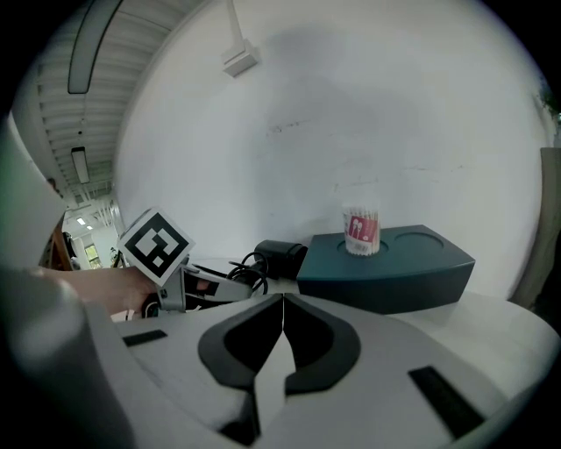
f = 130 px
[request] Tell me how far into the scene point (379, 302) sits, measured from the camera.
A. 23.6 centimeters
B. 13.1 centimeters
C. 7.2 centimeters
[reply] B. 13.1 centimeters
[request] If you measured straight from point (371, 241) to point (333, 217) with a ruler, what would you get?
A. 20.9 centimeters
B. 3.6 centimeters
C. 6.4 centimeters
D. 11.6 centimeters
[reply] D. 11.6 centimeters
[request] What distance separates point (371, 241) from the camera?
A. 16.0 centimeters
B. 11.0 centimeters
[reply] A. 16.0 centimeters
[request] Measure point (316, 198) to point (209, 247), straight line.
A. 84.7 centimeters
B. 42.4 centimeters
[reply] B. 42.4 centimeters
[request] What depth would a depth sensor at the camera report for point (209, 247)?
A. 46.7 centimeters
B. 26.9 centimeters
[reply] A. 46.7 centimeters
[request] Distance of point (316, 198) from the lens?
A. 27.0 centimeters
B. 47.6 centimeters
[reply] A. 27.0 centimeters
